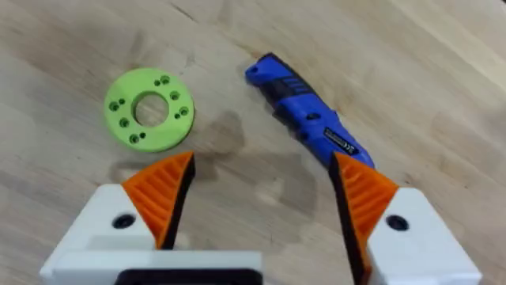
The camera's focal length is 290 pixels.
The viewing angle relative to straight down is 14°.
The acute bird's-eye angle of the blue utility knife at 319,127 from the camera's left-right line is 46°.
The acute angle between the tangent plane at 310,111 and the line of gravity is 81°.
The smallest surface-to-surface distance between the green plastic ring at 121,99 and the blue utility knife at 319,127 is 0.065 meters.
